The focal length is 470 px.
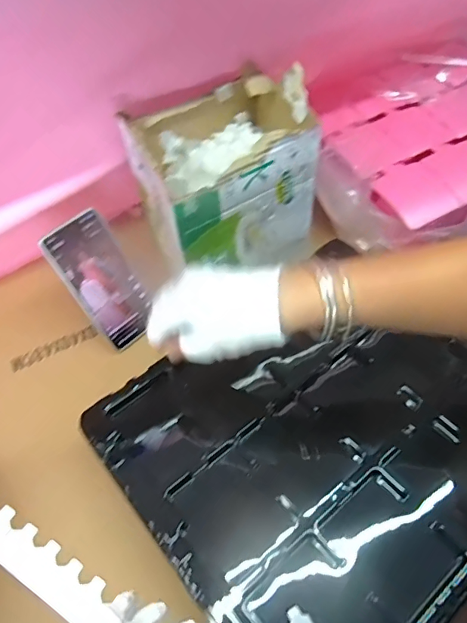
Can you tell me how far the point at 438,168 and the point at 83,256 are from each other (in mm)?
481

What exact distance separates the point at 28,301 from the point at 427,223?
54.6 centimetres

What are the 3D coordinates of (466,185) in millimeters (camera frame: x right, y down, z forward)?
(308, -167, 628)

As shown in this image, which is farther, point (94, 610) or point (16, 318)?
point (16, 318)

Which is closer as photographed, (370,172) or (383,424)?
(383,424)

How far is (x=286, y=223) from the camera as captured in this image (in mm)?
579

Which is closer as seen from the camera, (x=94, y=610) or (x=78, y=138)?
(x=94, y=610)

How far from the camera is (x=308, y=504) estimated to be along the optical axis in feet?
1.904

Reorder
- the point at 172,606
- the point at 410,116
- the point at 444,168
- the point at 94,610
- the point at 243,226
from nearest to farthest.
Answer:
the point at 94,610 < the point at 172,606 < the point at 243,226 < the point at 444,168 < the point at 410,116

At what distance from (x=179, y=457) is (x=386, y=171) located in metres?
0.461

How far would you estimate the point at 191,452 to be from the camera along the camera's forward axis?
480 millimetres

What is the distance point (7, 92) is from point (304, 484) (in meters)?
0.577

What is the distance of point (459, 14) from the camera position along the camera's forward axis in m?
0.874

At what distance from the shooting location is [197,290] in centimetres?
39.4

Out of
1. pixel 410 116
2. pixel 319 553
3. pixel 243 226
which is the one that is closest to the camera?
pixel 319 553

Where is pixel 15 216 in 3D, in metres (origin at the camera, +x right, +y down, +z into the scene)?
(-0.280, -0.123, 0.615)

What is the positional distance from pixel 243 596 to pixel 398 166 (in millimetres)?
557

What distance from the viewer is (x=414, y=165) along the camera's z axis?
0.657m

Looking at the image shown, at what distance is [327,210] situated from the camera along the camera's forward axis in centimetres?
67.4

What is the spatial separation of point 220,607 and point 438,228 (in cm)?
48.8

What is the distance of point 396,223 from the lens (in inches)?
24.26

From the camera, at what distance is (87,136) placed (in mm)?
594

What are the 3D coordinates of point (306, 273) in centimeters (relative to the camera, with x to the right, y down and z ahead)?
(5.7, -3.0, 37.0)
